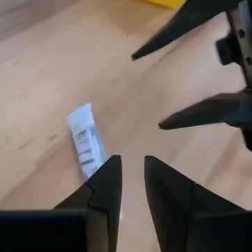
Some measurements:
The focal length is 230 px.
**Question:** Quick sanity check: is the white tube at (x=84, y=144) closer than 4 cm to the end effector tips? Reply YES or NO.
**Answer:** NO

